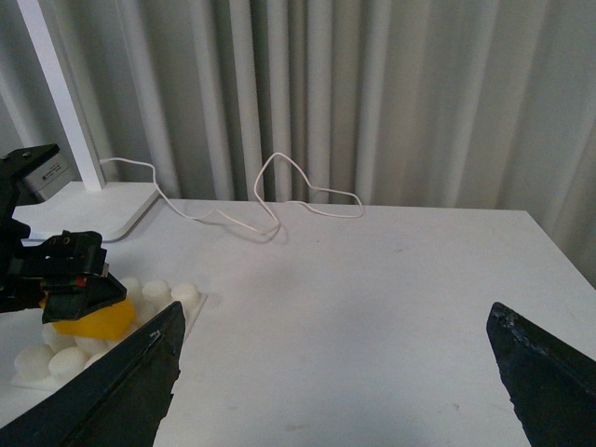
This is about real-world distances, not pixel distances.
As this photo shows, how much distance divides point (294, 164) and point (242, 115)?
4.19 inches

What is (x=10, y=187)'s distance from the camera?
9.61 inches

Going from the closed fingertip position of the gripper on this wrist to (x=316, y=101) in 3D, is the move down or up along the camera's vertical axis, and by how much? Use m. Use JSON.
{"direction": "up", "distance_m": 0.203}

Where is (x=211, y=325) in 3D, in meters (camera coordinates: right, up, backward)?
(-0.086, -0.097, -0.367)

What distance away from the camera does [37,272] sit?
0.813 ft

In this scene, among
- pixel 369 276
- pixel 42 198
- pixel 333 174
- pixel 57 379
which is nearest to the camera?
pixel 42 198

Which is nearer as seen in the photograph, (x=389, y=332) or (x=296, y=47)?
(x=389, y=332)

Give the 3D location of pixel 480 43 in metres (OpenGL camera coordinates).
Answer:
(0.237, 0.241, -0.479)

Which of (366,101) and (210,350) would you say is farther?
(366,101)

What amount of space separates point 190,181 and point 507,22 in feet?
1.741

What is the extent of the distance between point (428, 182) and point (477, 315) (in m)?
0.286

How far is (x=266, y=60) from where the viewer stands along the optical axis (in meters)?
0.530

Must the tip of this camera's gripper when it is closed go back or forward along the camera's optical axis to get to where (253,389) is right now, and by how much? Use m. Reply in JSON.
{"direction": "forward", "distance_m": 0.204}

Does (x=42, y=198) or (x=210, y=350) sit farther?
(x=210, y=350)

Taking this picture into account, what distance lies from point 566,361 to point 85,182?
2.162 ft

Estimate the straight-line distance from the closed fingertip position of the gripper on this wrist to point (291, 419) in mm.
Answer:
220

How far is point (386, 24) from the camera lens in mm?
479

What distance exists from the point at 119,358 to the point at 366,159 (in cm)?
52.8

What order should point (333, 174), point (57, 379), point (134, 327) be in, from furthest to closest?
1. point (333, 174)
2. point (134, 327)
3. point (57, 379)

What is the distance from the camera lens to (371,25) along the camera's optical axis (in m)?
0.485

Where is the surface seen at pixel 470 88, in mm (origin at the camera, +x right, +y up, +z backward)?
(237, 192, -507)

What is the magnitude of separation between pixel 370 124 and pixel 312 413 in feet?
1.317

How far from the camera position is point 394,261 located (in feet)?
1.494

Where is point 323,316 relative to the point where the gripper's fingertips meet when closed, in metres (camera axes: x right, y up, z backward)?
(0.018, -0.067, -0.276)

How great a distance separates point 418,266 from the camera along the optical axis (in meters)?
0.444

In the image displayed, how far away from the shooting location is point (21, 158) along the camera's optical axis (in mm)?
260

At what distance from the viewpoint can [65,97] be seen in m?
0.517
